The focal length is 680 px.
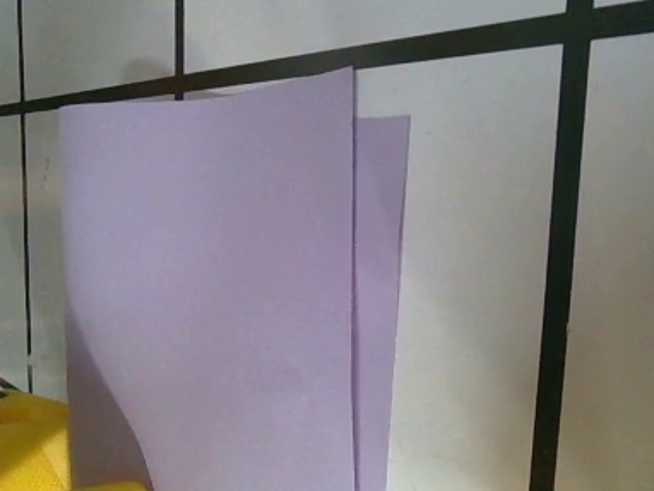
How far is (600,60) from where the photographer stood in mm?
84

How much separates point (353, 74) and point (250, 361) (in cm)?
6.2

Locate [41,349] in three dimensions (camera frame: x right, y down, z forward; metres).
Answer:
(-0.094, 0.035, 0.233)

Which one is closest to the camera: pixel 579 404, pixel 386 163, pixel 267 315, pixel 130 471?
pixel 579 404

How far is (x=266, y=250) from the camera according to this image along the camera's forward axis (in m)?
0.14

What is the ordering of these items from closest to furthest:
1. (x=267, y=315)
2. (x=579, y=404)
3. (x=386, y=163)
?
(x=579, y=404), (x=386, y=163), (x=267, y=315)

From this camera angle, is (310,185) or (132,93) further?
(132,93)

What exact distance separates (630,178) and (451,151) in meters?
0.03

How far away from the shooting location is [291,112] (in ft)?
0.43

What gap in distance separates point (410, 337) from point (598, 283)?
0.113 ft

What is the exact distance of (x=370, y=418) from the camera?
11.7 cm

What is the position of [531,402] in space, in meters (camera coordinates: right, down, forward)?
(0.029, 0.022, 0.093)

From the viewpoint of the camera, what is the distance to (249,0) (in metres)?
0.14

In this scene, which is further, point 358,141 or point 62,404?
point 62,404

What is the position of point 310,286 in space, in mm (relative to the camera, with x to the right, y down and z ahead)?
(-3, 8, 128)

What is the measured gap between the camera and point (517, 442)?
0.10 metres

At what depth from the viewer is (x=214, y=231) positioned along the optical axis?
0.492ft

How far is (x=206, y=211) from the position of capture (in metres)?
0.15

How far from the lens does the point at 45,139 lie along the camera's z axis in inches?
8.76

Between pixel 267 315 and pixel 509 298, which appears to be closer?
pixel 509 298

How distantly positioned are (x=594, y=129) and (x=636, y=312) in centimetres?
2.4
